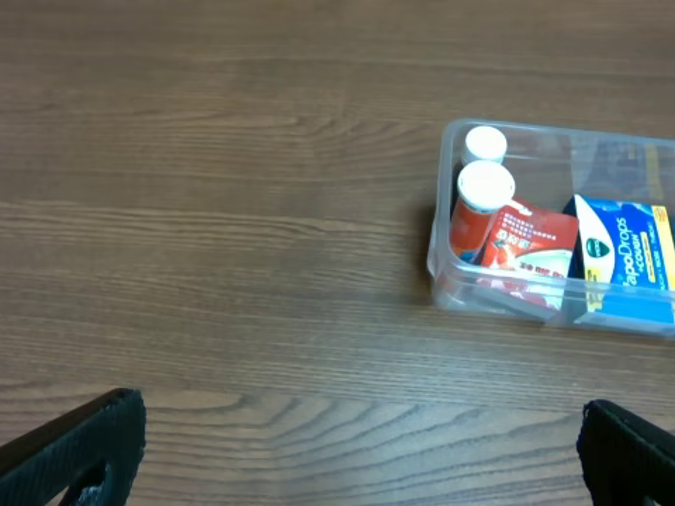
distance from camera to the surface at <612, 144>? Roughly 0.338 m.
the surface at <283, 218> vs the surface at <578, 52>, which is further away The surface at <578, 52>.
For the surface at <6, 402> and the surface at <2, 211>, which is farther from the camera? The surface at <2, 211>.
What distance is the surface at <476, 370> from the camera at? Roughly 0.359 m.
